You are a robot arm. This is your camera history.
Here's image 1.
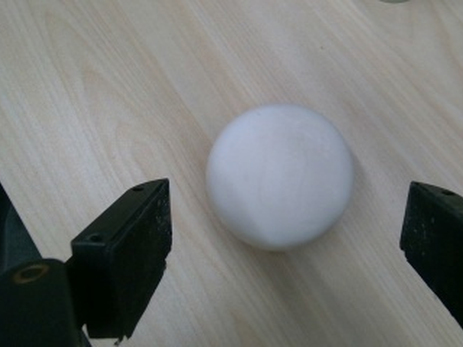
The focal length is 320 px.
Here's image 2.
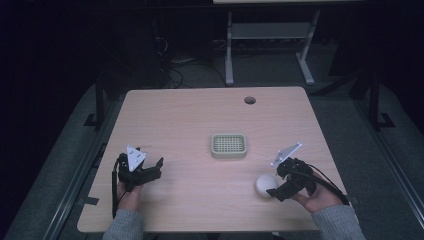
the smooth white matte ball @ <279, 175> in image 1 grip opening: 6.4 cm.
